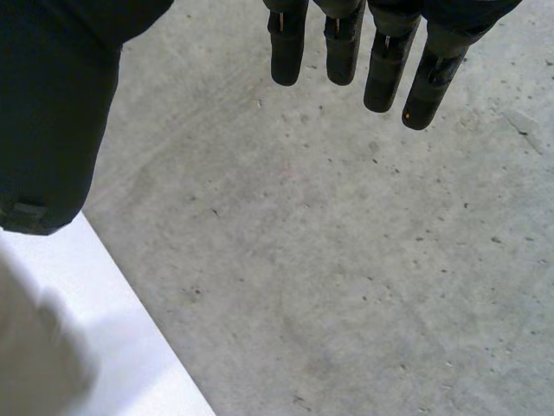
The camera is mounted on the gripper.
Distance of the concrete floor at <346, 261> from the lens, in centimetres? 46.6
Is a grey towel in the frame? no
